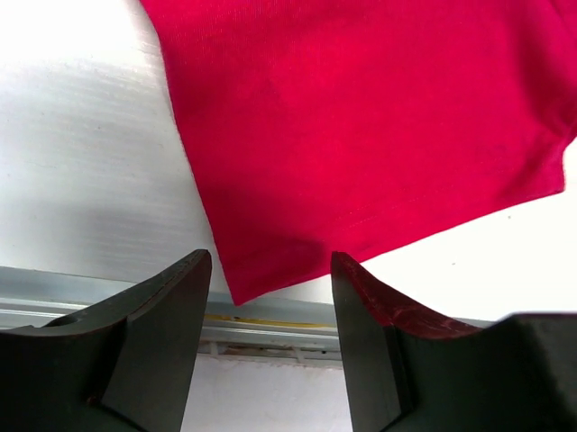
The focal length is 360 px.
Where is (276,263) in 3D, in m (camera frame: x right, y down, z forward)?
(-0.003, 0.021, 0.167)

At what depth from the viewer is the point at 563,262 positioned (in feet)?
0.707

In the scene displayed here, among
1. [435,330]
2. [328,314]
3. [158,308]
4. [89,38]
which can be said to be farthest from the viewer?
[328,314]

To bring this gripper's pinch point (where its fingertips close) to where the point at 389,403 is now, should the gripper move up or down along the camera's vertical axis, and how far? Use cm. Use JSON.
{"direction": "down", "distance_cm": 1.9}

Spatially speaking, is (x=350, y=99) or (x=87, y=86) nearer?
(x=87, y=86)

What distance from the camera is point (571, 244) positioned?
0.209m

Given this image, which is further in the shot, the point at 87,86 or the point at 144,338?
the point at 87,86

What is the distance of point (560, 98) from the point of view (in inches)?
6.16

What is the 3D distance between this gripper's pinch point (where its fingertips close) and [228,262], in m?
0.022

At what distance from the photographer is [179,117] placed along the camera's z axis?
0.128 metres

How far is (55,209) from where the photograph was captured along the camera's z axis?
13.3 centimetres

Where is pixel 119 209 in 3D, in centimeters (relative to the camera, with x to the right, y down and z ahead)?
(-6.4, -0.4, 13.9)

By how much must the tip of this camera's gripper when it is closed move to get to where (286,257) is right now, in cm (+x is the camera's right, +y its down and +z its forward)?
(0.7, 0.1, 1.8)

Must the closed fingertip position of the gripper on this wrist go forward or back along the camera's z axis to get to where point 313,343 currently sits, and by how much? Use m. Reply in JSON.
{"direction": "forward", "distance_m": 0.055}

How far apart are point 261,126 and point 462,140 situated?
0.094m

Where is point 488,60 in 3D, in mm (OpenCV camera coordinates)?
(87, -67, 147)

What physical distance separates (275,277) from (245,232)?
3.0 cm

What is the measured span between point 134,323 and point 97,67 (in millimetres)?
87

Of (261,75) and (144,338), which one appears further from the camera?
(261,75)

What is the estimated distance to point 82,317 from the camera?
79 mm

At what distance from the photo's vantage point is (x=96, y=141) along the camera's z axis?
0.413 feet

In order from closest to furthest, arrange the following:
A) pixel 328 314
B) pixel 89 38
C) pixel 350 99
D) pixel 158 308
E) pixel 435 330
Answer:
pixel 435 330 < pixel 158 308 < pixel 89 38 < pixel 350 99 < pixel 328 314

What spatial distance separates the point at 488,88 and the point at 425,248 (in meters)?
0.081

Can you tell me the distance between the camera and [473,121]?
6.20 inches

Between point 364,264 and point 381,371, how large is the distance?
0.112 metres

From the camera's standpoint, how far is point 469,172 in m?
0.169

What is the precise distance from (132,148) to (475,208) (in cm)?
16.3
